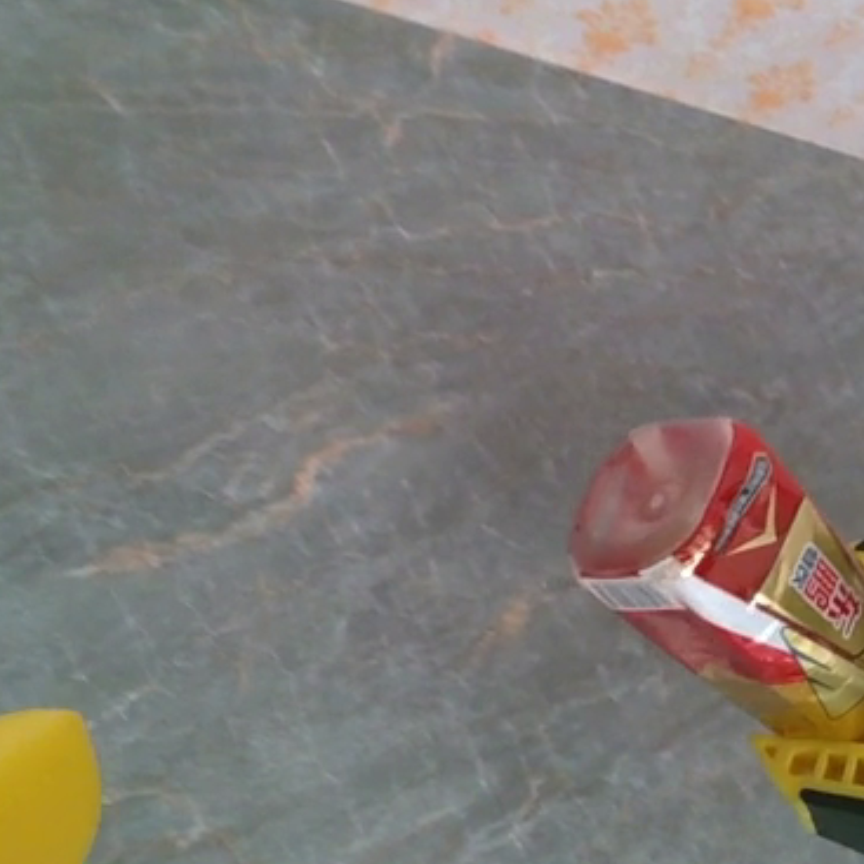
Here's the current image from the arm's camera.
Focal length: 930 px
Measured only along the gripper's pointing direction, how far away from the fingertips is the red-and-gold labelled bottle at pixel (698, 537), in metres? Roughly 0.165 m ahead of the tips.
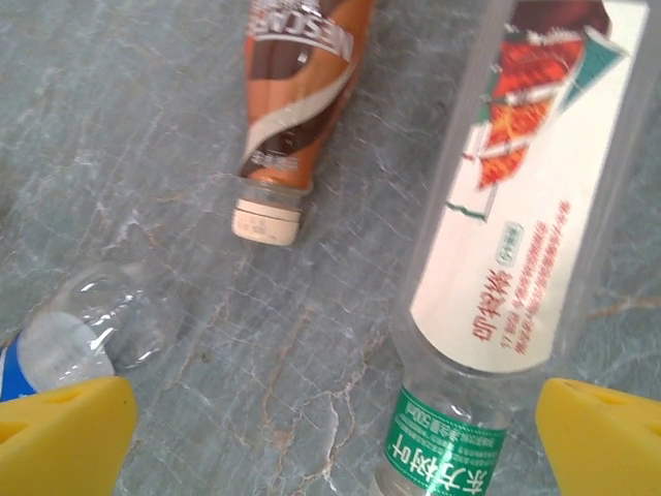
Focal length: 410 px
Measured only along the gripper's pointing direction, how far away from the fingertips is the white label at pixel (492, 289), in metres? Roughly 0.036 m ahead of the tips.
